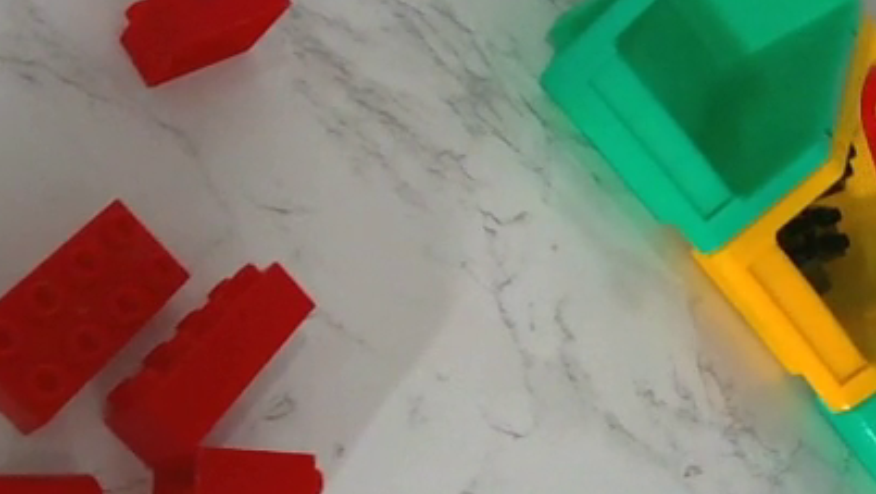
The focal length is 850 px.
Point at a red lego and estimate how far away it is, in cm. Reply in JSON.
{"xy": [44, 340], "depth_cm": 22.4}
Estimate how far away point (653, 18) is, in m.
0.473
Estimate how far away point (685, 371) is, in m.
0.418
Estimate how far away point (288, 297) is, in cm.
25.9
